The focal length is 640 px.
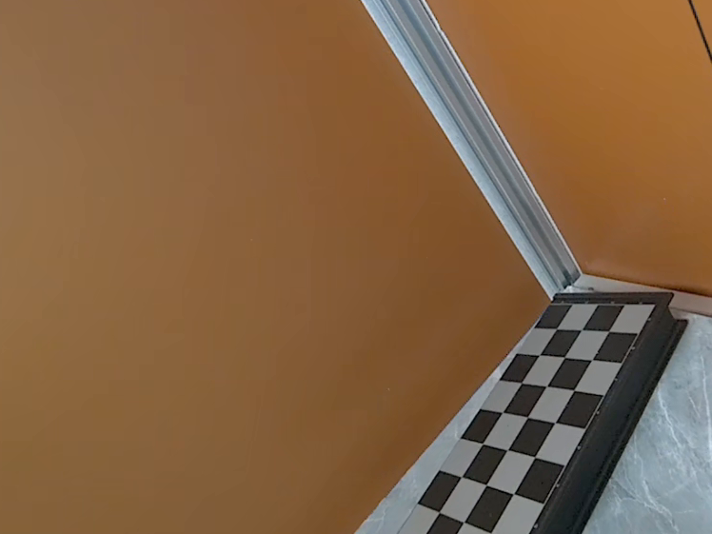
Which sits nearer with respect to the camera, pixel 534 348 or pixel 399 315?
pixel 534 348

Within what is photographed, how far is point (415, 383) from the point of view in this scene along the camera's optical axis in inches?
29.99

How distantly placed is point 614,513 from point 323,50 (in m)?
0.505

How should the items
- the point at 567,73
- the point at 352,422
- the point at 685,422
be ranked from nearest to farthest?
the point at 685,422 → the point at 567,73 → the point at 352,422

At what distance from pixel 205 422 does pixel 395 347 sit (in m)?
0.206

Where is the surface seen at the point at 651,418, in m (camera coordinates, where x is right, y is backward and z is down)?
(0.258, -0.513, 0.124)

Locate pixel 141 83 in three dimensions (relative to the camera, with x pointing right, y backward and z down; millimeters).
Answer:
(-176, -649, -150)

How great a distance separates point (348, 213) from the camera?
721 mm

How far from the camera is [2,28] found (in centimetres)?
61.4

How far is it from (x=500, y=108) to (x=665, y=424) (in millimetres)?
373

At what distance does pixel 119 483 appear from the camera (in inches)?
26.33

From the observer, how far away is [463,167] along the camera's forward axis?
762 millimetres

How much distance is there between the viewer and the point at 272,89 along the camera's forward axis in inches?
26.97

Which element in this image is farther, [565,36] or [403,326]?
[403,326]

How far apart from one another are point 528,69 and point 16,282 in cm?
48.1

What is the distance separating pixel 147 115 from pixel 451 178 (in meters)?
0.310

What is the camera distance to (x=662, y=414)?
509 millimetres

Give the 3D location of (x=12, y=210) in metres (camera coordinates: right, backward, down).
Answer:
(-0.266, -0.627, -0.041)

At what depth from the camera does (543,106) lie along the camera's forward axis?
0.635 metres

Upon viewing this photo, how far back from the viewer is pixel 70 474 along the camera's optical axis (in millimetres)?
657

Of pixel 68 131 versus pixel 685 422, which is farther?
pixel 68 131

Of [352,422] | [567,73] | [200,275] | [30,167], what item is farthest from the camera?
[352,422]

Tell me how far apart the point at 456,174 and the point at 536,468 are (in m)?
0.358
